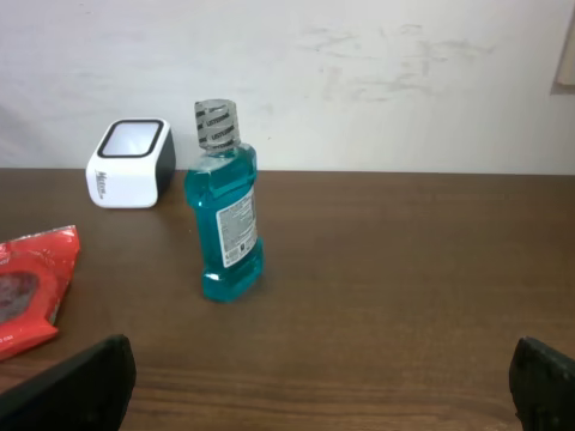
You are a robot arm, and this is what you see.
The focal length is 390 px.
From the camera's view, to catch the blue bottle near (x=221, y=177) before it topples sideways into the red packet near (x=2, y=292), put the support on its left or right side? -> Left.
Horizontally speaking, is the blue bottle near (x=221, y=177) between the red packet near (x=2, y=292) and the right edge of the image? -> Yes.
